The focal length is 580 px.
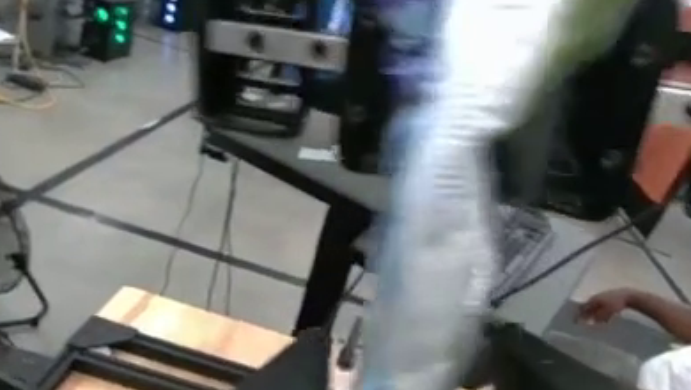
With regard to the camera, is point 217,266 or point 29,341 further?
point 217,266

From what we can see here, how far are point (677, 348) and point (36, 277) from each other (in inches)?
83.65

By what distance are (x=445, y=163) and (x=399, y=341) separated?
28 millimetres

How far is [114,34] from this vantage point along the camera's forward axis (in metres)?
5.046

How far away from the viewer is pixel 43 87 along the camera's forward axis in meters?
4.024

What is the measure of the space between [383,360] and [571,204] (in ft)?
0.269

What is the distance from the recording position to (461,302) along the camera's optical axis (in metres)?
0.084

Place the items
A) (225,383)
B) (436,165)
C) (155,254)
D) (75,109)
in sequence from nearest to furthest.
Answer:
1. (436,165)
2. (225,383)
3. (155,254)
4. (75,109)

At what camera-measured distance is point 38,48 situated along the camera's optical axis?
4.576 meters

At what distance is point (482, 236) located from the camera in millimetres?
84

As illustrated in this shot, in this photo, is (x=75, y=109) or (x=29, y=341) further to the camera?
(x=75, y=109)

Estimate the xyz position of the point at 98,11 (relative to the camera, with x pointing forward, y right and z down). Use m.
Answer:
(5.001, -2.089, -1.540)

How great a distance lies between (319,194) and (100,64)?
444.9 centimetres

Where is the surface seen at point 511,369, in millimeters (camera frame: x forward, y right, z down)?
(91, 27, 28)

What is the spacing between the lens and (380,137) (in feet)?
0.524

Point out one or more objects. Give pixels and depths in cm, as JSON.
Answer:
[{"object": "blurred packet", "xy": [438, 256], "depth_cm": 8.4}]

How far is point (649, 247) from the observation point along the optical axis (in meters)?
3.976

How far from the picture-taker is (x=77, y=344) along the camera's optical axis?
65.5cm
